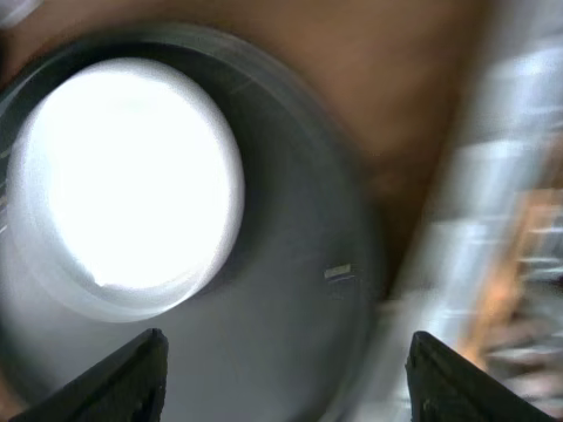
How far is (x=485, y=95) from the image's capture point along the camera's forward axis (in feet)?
0.78

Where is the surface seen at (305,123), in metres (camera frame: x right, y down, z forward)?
(0.017, -0.061, 0.266)

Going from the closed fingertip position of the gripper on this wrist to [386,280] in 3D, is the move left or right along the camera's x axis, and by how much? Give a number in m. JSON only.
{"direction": "right", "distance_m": 0.070}

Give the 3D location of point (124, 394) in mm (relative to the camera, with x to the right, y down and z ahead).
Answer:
(-30, 35, 72)

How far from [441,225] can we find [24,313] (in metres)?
0.37

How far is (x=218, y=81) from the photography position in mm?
278

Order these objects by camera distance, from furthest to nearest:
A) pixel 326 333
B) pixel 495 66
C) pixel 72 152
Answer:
pixel 72 152 → pixel 326 333 → pixel 495 66

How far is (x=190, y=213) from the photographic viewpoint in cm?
29.0

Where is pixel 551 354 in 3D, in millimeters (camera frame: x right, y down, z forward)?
(167, 89, 231)

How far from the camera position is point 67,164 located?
31.6 centimetres

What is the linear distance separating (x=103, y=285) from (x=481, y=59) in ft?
1.08

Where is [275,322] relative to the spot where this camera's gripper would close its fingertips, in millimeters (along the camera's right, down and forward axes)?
(-5, 49, 190)

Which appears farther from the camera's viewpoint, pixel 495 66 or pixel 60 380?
pixel 60 380

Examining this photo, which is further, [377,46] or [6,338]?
[6,338]

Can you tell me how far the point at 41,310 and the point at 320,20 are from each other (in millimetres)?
339

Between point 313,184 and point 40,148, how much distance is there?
236mm

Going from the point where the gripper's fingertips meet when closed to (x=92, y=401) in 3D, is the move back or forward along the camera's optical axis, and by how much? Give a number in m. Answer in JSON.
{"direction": "back", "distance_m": 0.034}

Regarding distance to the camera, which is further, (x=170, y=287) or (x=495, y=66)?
(x=170, y=287)

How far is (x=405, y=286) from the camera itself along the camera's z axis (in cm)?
24.7

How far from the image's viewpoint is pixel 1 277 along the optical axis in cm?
35.3

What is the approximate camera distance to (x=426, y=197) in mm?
251

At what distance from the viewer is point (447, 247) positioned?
19.2 cm

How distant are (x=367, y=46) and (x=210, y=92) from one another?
0.380ft

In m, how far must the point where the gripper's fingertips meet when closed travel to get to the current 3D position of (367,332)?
0.17

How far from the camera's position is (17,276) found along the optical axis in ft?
1.14

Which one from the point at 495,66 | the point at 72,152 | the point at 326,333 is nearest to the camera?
the point at 495,66

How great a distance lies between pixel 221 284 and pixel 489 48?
245 millimetres
